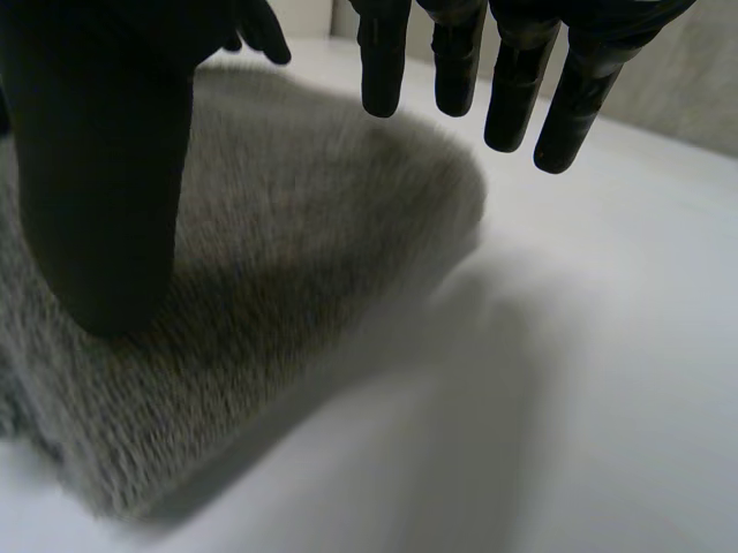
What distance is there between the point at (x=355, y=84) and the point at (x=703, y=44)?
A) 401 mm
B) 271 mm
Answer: A
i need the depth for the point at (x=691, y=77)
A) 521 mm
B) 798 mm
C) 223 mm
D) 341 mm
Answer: A
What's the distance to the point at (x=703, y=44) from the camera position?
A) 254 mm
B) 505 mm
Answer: B
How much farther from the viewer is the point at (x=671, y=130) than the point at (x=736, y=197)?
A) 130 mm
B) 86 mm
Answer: A
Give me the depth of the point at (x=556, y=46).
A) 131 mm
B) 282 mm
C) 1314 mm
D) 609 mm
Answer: D
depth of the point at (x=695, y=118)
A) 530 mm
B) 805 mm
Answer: A
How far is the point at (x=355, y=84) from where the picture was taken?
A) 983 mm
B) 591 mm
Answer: B
